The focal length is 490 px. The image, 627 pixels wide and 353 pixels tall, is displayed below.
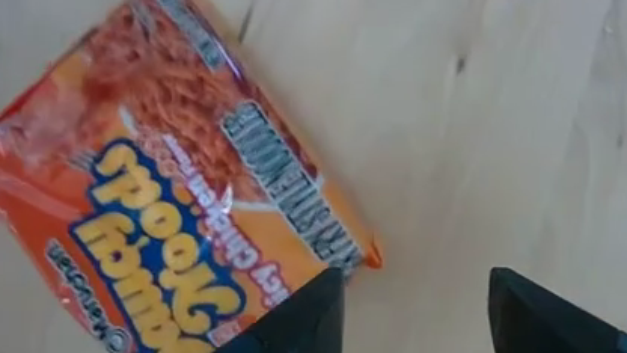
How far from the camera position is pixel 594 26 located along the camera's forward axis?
0.18m

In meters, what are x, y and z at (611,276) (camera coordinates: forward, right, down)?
(0.181, 0.120, 0.040)

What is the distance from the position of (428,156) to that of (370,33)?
54 millimetres

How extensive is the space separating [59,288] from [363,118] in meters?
0.13

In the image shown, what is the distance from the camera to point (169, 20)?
0.17 metres

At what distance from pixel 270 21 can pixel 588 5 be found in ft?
0.41

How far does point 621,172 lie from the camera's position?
0.18m

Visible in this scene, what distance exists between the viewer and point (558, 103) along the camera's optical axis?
0.602 feet

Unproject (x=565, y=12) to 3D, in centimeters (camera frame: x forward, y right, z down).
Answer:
(18.2, 9.8, -6.4)

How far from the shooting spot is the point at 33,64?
21.7 centimetres

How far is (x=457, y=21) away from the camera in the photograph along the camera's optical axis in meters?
0.19

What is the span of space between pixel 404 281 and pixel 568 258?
0.07m

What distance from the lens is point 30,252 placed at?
0.18 metres

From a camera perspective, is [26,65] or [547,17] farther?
[26,65]

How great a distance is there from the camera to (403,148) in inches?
7.62

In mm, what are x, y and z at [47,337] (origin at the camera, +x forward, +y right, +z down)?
(218, -113, 69)

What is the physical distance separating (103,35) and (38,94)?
31 mm

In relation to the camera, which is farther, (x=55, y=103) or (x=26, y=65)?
(x=26, y=65)

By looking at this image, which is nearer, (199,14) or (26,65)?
(199,14)

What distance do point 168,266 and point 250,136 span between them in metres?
0.05

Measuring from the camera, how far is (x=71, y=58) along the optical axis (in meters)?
0.18
